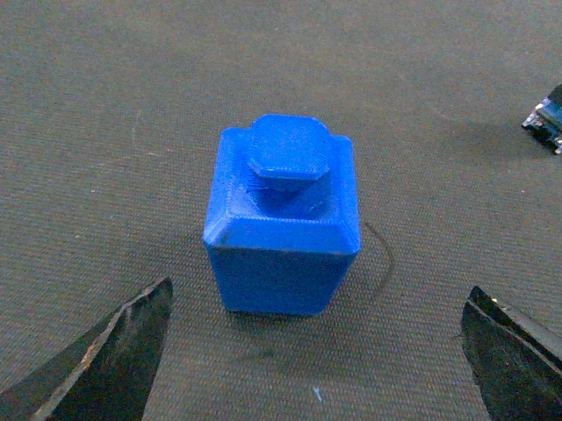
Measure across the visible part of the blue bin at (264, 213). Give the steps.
Actual size ≈ 4.5 cm
Opposite edges: (207, 210), (358, 218)
Size in pixels = sqrt((358 - 207)^2 + (218 - 210)^2) = 151 px
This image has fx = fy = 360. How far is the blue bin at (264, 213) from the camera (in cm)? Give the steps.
Depth = focal length * actual size / size in pixels = 360 * 4.5 / 151 = 10.7 cm
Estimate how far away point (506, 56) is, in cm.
29.5
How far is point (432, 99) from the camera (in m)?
0.253
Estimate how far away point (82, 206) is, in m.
0.179
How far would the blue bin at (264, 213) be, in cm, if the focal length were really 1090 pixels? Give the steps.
Depth = focal length * actual size / size in pixels = 1090 * 4.5 / 151 = 32.5 cm
